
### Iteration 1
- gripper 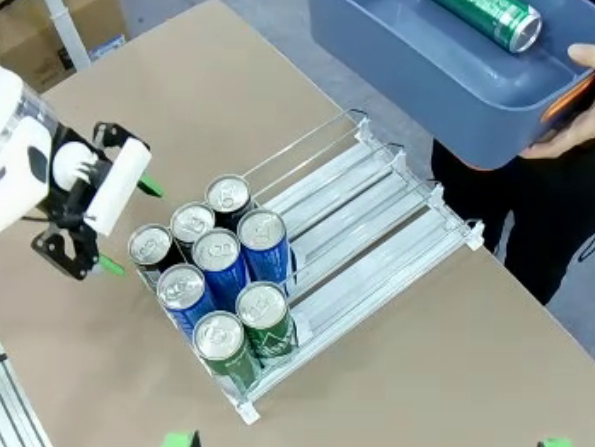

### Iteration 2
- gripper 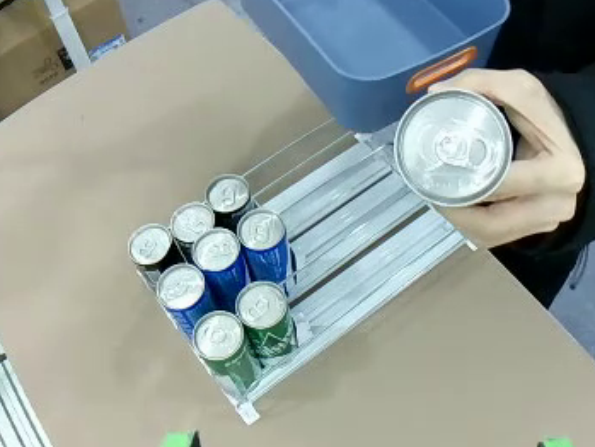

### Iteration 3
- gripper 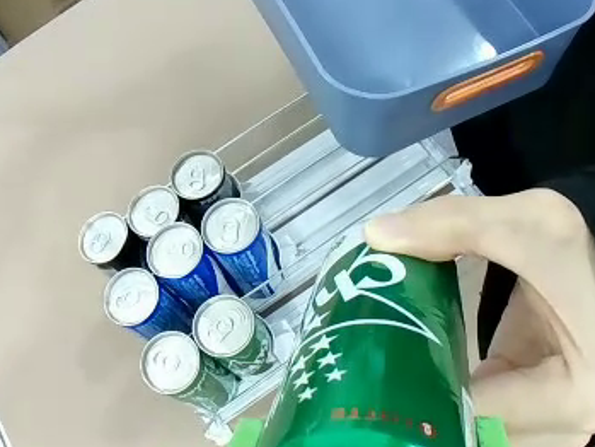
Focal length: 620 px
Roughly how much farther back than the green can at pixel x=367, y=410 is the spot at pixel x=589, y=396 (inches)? It's 3.0 in deeper.
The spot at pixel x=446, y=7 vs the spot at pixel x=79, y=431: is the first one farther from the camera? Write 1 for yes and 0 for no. 0
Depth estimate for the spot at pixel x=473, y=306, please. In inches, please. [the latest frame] The spot at pixel x=473, y=306 sits about 23.9 in away.
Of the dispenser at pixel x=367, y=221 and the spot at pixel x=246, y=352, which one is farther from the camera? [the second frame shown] The dispenser at pixel x=367, y=221, I'd say.
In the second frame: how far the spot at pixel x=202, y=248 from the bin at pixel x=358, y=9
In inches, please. The distance is about 12.5 in.
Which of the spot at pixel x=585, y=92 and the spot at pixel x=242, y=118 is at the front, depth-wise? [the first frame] It's the spot at pixel x=585, y=92.
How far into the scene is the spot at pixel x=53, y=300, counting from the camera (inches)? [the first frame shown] 31.3 in, roughly.
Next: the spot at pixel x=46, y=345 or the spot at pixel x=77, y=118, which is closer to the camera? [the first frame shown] The spot at pixel x=46, y=345 is nearer.
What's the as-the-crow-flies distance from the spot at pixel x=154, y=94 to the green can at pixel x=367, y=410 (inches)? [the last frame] Close to 27.9 in.
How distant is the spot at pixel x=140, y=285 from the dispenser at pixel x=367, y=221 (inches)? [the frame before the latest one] Estimated: 12.3 in.
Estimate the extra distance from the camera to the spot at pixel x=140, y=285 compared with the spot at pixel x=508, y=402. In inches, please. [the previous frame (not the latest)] By about 5.0 in.
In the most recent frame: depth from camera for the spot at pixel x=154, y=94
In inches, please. 30.7 in, roughly.
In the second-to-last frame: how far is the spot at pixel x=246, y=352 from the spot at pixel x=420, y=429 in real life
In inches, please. The distance is about 8.6 in.
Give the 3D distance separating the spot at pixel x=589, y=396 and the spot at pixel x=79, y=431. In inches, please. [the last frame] Somewhere around 22.1 in.
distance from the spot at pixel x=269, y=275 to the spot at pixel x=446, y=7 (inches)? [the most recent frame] It comes to 11.6 in.
